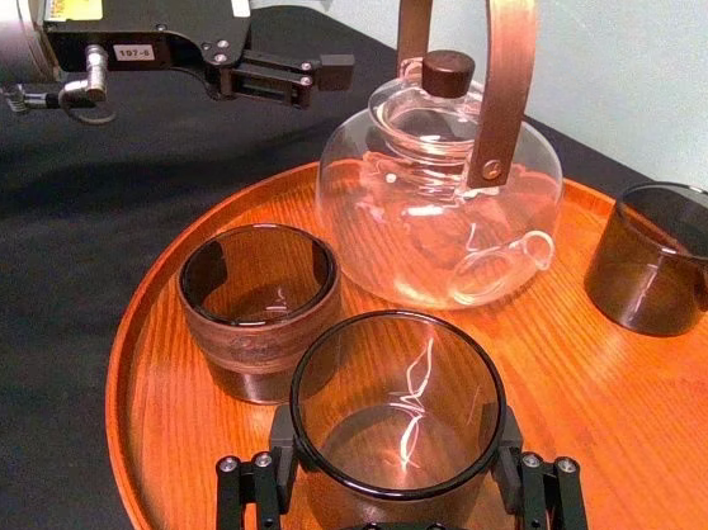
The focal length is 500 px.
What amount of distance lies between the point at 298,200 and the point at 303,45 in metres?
0.351

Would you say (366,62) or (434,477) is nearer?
(434,477)

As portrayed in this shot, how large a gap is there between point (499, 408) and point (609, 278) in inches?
5.71

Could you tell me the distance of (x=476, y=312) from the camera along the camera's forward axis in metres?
0.284

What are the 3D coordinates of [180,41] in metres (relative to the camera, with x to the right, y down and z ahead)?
(-0.088, -0.115, 0.260)

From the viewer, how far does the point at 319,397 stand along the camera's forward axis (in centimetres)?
18.3

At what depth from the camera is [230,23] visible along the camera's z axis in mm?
264

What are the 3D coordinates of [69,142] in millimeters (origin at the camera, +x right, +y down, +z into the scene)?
(-247, -106, 444)

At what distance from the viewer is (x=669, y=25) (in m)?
0.352

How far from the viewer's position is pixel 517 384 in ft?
0.807

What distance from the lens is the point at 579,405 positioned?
0.774ft

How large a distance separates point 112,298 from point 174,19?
6.30 inches

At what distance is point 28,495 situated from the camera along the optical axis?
0.214m

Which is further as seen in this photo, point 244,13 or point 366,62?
point 366,62

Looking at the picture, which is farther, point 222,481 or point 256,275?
point 256,275

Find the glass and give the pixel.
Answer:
(397,403)

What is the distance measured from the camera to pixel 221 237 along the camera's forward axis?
0.245 meters

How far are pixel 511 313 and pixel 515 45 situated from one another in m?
0.149
